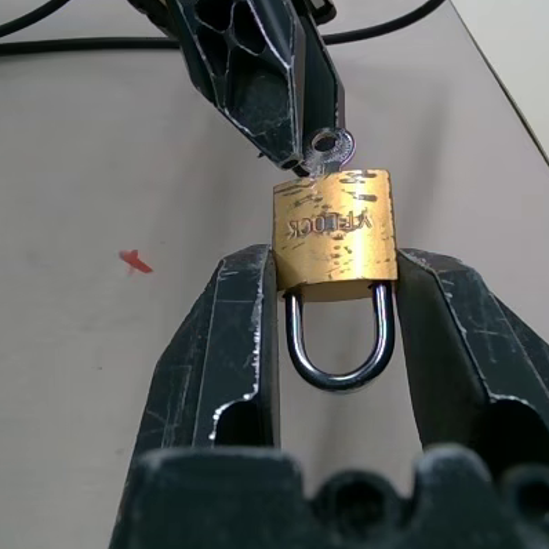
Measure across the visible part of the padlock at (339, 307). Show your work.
Physical span ≈ 4.0 cm
Endpoints: (328, 174), (347, 389)
Apparent span = √((347 − 328)² + (389 − 174)²) = 216 px
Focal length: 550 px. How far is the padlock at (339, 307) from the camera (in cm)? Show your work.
Distance = focal length × physical span ÷ apparent span = 550 × 4.0 ÷ 216 = 10.2 cm
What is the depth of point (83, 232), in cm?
22.2
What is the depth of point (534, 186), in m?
0.259
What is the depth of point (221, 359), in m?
0.067
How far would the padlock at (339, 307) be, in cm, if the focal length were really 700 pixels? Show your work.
Distance = focal length × physical span ÷ apparent span = 700 × 4.0 ÷ 216 = 13.0 cm
